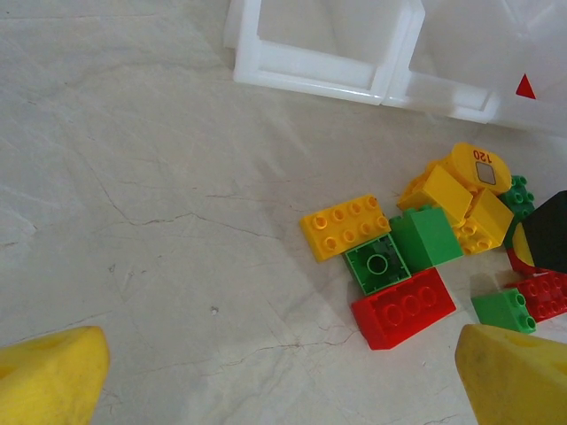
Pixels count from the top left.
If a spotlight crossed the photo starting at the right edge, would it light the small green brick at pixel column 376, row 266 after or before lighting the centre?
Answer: before
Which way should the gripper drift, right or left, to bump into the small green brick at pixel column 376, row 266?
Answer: right
